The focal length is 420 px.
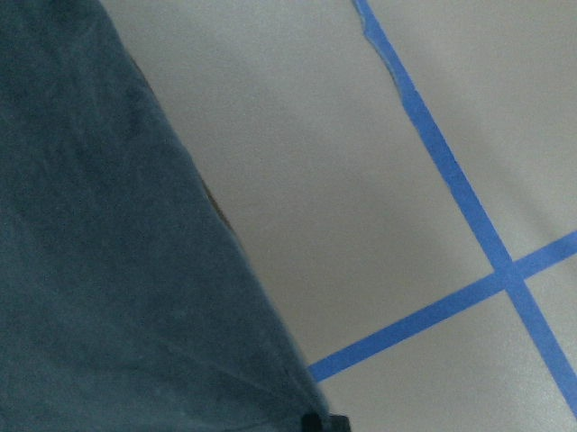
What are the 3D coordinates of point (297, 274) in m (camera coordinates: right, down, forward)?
(0.004, 0.032, 0.220)

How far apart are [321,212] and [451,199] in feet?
0.216

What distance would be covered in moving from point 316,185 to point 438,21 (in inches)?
4.07

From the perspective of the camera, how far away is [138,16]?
228mm

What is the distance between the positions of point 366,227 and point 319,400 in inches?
3.40

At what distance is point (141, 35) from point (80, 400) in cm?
19.5

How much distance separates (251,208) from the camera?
222 millimetres

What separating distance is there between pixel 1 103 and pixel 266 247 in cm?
15.9

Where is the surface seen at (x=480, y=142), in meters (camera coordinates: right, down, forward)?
(0.095, -0.036, 0.209)

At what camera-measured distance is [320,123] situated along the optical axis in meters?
0.218

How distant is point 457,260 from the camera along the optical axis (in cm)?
21.1

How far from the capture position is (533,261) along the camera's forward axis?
20.7cm

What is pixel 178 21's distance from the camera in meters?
0.226

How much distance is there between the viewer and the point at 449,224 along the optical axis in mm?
211

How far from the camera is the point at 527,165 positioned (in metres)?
0.206

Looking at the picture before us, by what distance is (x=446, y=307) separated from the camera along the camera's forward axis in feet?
0.694

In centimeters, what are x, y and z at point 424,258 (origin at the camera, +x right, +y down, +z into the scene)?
(6.9, 2.3, 21.2)

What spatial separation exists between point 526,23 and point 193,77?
6.77 inches
